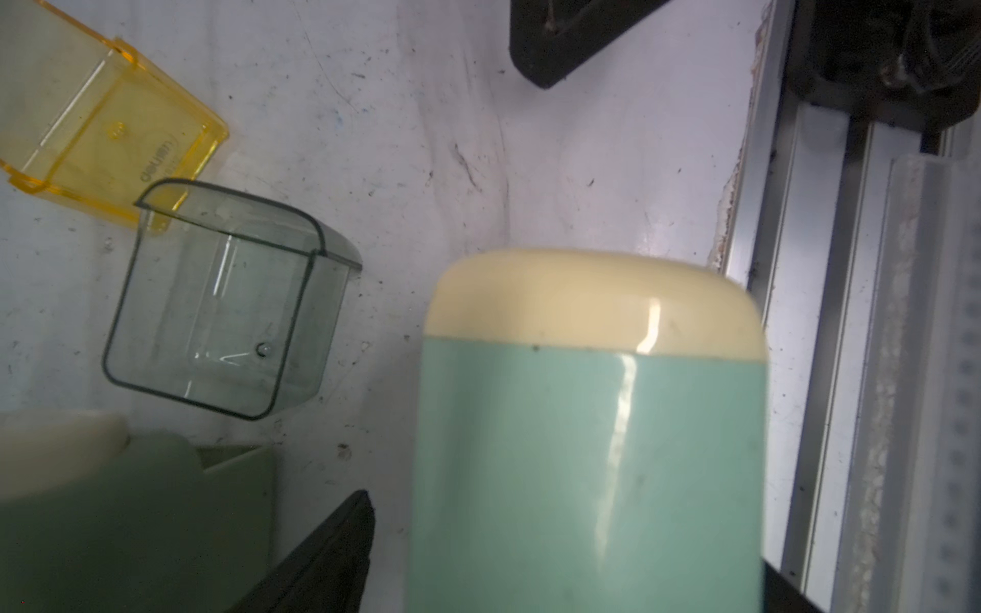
Query: Would the grey tray at (223, 313) remain out ahead of the end effector after it moves 9 centimetres forward?
[A] Yes
[B] No
Result: [B]
Query: How much up or down, in gripper terms, separates the jaws' aim from the grey tray at (223, 313)?
[A] down 3.2 centimetres
[B] up 3.2 centimetres
Result: [B]
Query: Forward distance along the approach axis, fingertips to the yellow tray at (106, 122)?
[A] 8.7 centimetres
[B] 4.5 centimetres
Result: [B]
Query: how to center the jaws on the yellow tray at (106, 122)? left or right, up or down, how much
[A] left 11.2 centimetres, then down 8.8 centimetres
[B] right 11.2 centimetres, then down 8.8 centimetres
[C] left 11.2 centimetres, then up 8.8 centimetres
[D] right 11.2 centimetres, then up 8.8 centimetres
Result: [C]
Query: how much do we shift the wrist sideways to center the fingers on the grey tray at (223, 313)
[A] right 10.0 centimetres
[B] left 10.0 centimetres
Result: [B]
